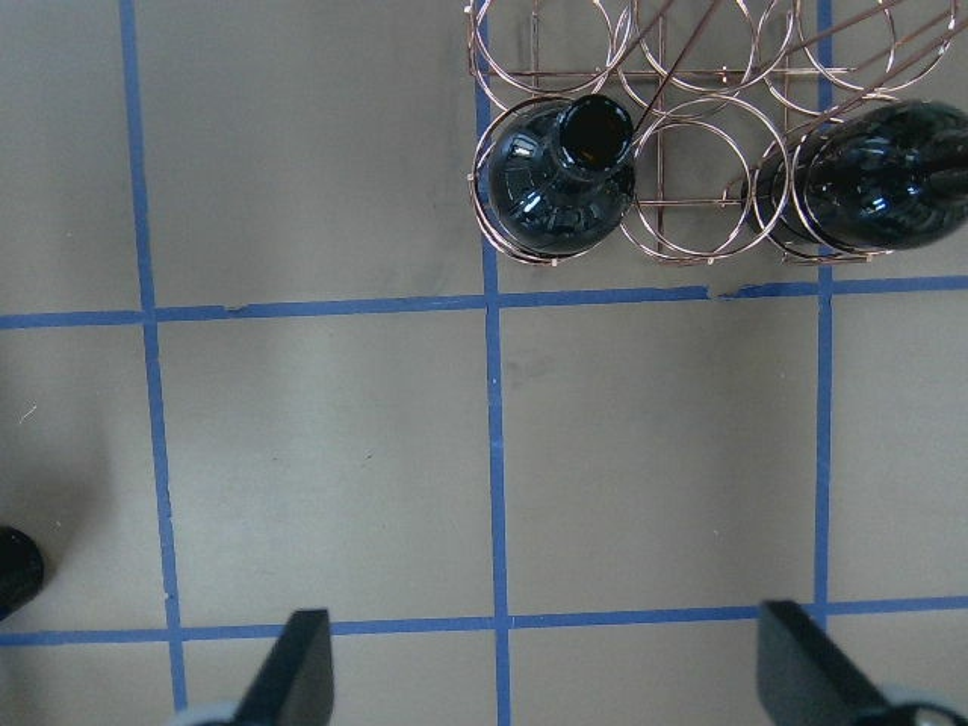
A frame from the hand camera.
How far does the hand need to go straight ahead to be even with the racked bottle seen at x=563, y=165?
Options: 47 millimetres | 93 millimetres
93 millimetres
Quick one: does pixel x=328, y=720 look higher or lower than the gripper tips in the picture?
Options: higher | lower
lower
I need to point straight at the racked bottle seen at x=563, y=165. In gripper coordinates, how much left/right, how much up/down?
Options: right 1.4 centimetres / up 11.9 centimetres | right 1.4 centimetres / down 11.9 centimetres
right 1.4 centimetres / up 11.9 centimetres
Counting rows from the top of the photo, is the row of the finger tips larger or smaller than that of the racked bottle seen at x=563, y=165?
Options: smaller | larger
larger
